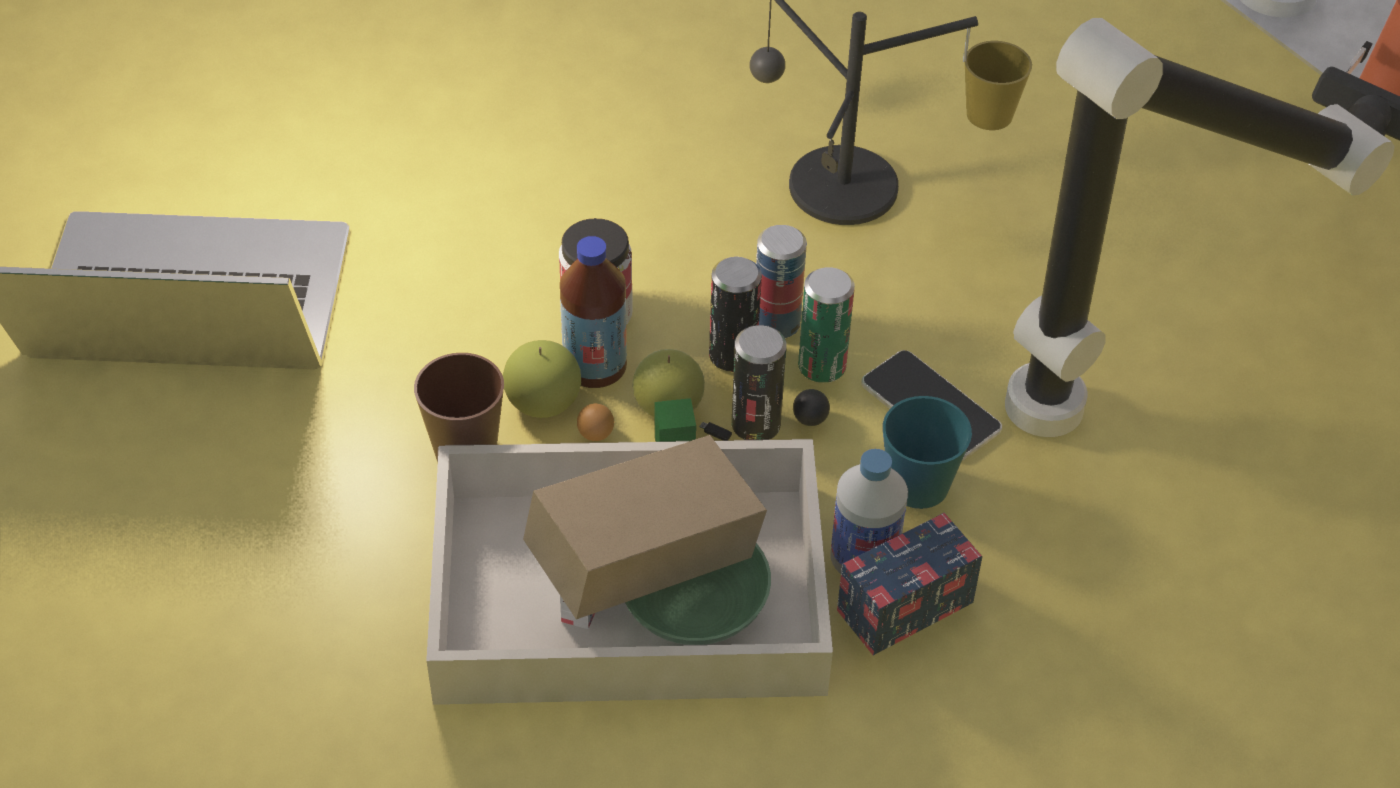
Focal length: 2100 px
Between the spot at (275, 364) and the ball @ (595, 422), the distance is 0.37m.
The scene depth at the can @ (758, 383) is 2.16m.
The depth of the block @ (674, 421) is 2.18m.
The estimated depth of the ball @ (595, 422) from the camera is 2.20m.
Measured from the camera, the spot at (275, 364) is 2.28m away.
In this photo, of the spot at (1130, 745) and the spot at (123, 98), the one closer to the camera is the spot at (1130, 745).
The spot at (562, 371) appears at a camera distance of 2.20m.
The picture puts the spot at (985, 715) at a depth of 2.02m.
